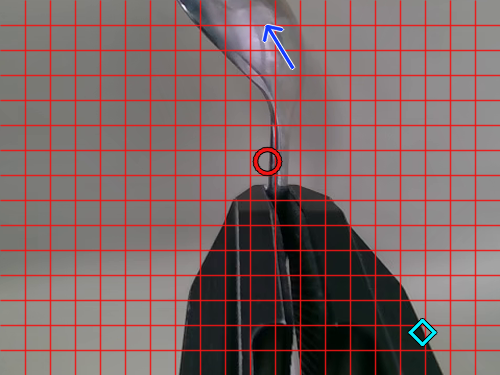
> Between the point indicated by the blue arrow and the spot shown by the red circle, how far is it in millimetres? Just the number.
34
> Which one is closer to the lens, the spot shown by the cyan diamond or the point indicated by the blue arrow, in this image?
spot shown by the cyan diamond
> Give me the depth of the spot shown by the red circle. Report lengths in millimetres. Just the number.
110
